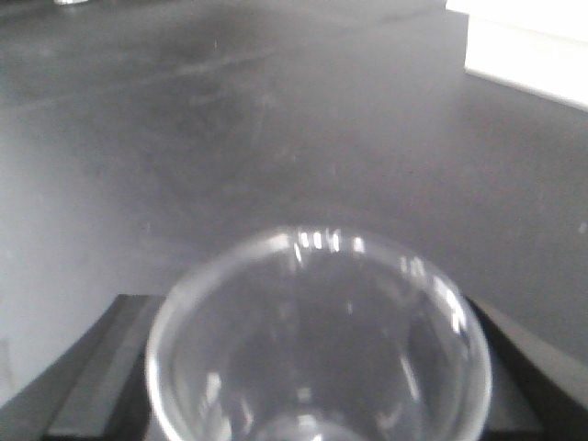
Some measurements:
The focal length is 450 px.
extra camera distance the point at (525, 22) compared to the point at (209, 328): 21 cm
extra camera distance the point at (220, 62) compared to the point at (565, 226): 20 cm
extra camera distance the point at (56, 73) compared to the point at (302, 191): 16 cm
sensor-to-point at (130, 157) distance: 28 cm
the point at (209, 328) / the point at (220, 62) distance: 35 cm
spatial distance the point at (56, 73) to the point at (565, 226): 40 cm
